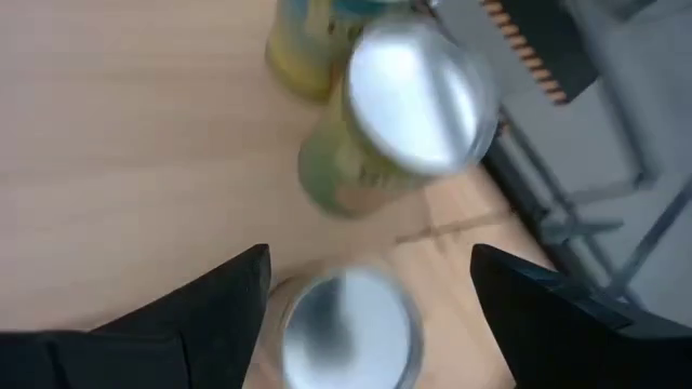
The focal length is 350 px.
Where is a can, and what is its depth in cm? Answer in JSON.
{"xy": [404, 130], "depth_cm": 14.0}
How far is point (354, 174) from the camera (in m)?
0.17
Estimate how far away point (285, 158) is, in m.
0.22
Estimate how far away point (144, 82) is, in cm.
20.7
